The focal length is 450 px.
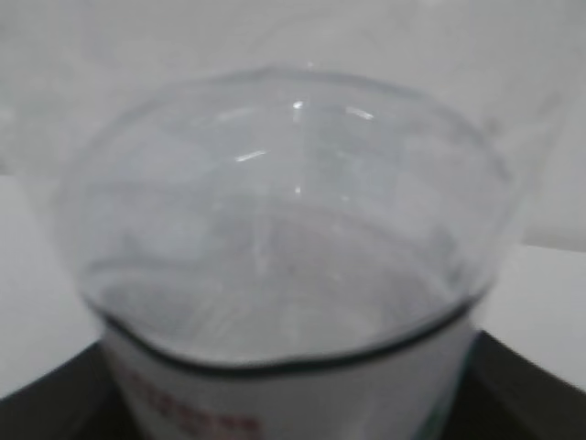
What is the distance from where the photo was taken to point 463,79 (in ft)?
0.809

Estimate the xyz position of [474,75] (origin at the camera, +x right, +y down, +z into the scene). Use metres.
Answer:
(0.097, -0.069, 0.244)

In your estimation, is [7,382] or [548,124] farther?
[548,124]

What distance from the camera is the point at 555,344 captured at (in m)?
0.208

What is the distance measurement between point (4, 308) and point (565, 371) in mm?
257

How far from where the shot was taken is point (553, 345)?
0.207m

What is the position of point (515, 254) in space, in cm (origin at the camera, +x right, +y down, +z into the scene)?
(12.7, 2.9, 26.2)

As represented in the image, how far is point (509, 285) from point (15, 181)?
31.7 cm

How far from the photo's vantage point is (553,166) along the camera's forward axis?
0.258 meters

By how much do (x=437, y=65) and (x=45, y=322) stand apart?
0.235 m

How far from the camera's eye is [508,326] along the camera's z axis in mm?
216

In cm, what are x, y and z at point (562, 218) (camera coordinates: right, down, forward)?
(16.2, 0.9, 27.5)

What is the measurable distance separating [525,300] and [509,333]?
27mm

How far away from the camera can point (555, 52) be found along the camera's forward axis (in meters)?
0.224

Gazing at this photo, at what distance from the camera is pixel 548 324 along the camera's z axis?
0.218 meters

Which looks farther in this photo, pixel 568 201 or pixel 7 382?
pixel 568 201

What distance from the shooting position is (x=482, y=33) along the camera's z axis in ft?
0.749

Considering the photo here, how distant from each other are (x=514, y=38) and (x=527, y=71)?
0.020 metres

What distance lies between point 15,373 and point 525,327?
22.7 cm

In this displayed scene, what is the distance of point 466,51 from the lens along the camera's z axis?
23.6 centimetres
